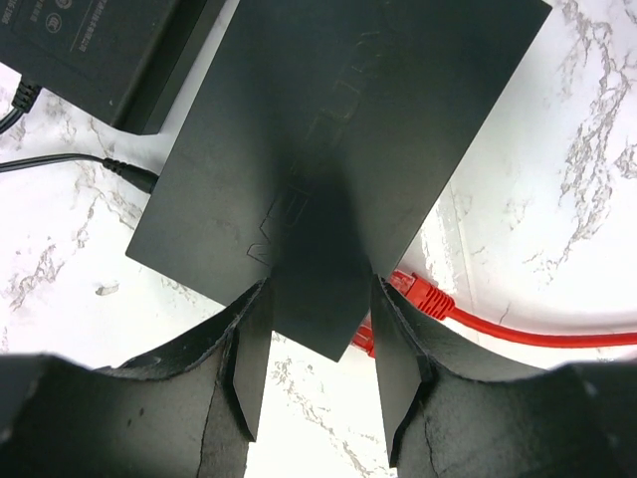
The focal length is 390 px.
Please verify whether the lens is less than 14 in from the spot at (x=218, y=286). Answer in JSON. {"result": true}
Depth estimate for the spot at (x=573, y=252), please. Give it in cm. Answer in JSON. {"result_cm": 18.2}
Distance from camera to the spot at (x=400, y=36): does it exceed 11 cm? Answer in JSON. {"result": true}
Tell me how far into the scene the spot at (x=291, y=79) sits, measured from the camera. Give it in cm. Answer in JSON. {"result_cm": 14.2}
